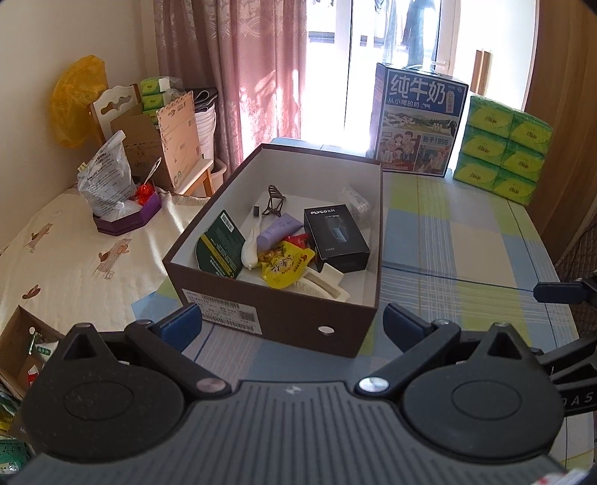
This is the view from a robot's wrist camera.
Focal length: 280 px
the point at x=228, y=313 to the point at x=86, y=59 straight line (cm): 157.4
the point at x=416, y=158 z distance from camera (cm): 66.1
distance from camera to the point at x=288, y=182 (cm): 57.9
depth reading for the point at x=86, y=59 (cm): 93.1
depth reading for the point at x=482, y=230 (cm): 52.8
depth to the point at x=219, y=94 (cm): 150.3
